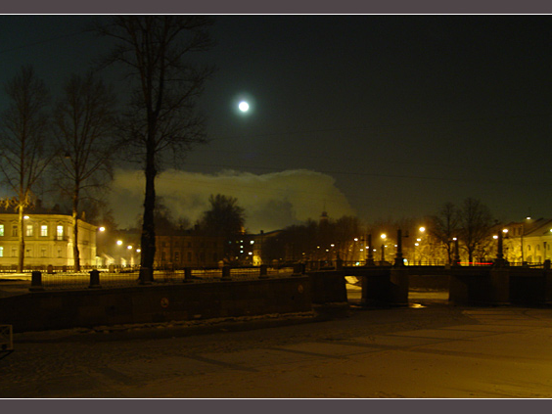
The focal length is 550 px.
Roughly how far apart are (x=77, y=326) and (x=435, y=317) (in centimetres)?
2277

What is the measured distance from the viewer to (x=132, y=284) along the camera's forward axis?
89.6 ft

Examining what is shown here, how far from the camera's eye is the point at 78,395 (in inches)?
477

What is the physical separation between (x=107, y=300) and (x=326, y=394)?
1598 centimetres

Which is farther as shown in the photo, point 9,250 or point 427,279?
point 427,279

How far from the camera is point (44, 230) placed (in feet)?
217

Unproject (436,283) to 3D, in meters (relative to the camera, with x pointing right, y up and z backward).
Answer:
(21.76, -10.39, -74.12)

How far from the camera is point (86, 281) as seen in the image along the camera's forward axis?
2848 cm

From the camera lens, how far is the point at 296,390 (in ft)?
41.3

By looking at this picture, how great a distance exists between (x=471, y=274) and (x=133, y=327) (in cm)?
3992

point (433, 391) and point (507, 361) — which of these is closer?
point (433, 391)

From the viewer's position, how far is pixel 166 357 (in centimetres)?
1808

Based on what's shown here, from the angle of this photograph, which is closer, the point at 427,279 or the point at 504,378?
the point at 504,378

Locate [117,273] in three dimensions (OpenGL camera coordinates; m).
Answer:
(-8.99, -3.79, -31.46)

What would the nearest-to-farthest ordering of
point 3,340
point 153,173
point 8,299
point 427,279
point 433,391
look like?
point 433,391 → point 3,340 → point 8,299 → point 153,173 → point 427,279

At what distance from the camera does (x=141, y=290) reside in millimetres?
26680

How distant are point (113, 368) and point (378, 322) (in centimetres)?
2058

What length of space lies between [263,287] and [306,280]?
4.25m

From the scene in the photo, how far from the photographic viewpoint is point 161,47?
96.5 feet

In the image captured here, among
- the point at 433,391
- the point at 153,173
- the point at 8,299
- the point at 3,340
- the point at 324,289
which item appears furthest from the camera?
the point at 324,289

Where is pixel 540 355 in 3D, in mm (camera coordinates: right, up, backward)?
(9186, -5164, -18830)

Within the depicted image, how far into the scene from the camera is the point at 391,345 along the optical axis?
68.5 ft

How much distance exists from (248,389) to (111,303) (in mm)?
14652
